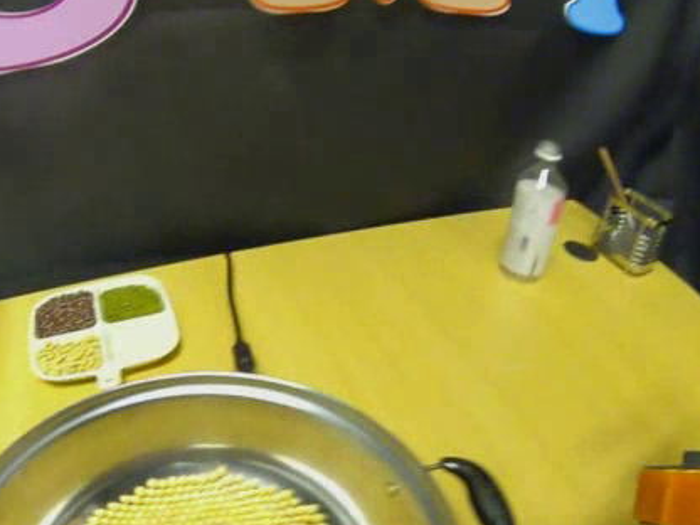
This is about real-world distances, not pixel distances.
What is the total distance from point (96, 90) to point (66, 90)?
0.030m

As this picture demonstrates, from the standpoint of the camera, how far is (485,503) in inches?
14.75

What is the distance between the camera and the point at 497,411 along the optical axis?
473 mm

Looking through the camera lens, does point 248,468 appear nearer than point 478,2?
Yes

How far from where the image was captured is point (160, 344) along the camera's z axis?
0.491m

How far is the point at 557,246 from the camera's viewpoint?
2.472 ft

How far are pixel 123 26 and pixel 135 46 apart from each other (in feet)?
0.089

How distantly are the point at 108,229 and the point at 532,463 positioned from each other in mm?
518

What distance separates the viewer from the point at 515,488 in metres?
0.396

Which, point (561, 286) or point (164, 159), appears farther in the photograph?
point (561, 286)

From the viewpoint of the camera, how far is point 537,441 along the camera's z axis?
17.46 inches

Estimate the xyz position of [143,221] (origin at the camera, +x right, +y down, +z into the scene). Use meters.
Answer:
(-0.232, -0.058, 0.584)

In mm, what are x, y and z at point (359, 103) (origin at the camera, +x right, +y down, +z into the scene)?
(22, -210, 614)

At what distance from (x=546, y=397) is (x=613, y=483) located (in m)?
0.120

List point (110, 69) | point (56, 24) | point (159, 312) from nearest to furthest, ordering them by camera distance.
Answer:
point (56, 24) < point (110, 69) < point (159, 312)

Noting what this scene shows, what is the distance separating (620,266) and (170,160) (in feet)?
2.055

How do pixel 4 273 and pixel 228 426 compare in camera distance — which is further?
pixel 4 273

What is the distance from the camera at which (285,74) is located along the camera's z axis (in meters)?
0.552

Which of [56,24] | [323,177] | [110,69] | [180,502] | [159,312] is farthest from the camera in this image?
[323,177]

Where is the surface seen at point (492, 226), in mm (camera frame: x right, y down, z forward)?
(212, -64, 777)

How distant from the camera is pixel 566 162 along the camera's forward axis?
32.54 inches

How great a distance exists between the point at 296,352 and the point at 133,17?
1.332 feet

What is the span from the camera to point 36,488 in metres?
0.257
